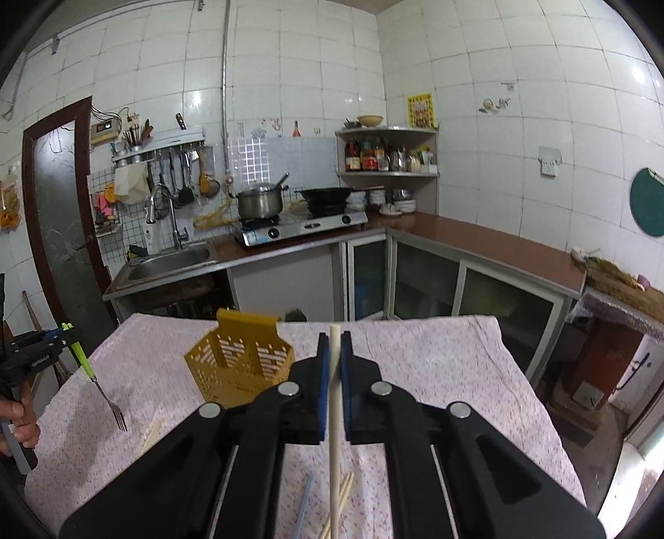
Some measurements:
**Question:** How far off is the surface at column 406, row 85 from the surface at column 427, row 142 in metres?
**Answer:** About 0.559 m.

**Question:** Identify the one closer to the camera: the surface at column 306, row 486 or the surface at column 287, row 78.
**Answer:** The surface at column 306, row 486.

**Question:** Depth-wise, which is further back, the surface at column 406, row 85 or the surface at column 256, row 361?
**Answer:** The surface at column 406, row 85.

